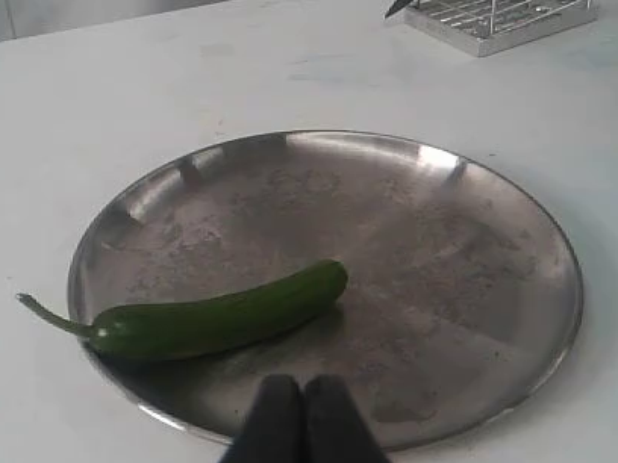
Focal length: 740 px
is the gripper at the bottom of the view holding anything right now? no, it's empty and not gripping anything.
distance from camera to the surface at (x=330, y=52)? 26.0 in
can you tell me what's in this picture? a long green vegetable with a stem sits on a round metal plate on a pale surface, with part of a metal wire rack behind it and a dark gripper at the bottom edge.
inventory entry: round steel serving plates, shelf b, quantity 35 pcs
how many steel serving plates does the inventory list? 35 pcs
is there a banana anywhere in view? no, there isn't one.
